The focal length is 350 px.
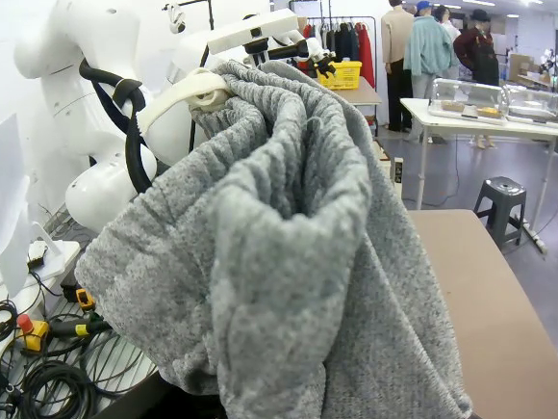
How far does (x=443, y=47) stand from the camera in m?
3.191

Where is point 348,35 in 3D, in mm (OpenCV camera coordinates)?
(784, -1990, 3578)

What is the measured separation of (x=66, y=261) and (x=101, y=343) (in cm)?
33.4

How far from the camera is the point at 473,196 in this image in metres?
2.655

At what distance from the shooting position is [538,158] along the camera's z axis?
331.2 cm

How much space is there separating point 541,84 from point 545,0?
1847 mm

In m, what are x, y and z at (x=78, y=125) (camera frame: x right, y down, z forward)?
(-0.430, -0.181, 0.646)

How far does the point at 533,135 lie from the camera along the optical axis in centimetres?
149.7

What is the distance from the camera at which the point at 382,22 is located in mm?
3561

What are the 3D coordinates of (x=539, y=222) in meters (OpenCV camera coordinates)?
(2.050, 0.095, 2.203)

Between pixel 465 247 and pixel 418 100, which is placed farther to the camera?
pixel 418 100

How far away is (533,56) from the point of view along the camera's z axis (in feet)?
15.193

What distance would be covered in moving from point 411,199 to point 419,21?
1971 millimetres

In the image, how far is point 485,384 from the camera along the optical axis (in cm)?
40.7

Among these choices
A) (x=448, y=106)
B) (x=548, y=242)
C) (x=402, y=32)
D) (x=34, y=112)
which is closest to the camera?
(x=448, y=106)

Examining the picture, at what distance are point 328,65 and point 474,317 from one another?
212.7 centimetres

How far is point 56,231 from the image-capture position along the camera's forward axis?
267.8 cm

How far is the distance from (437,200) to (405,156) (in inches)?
38.97

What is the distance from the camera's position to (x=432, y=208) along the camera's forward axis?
2.549 meters

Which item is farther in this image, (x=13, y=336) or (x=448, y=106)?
(x=448, y=106)

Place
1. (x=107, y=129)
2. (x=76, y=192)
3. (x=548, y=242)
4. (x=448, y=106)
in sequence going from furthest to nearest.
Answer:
(x=548, y=242) → (x=448, y=106) → (x=107, y=129) → (x=76, y=192)

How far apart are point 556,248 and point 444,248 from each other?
6.570ft

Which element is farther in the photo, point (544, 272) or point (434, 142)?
point (434, 142)
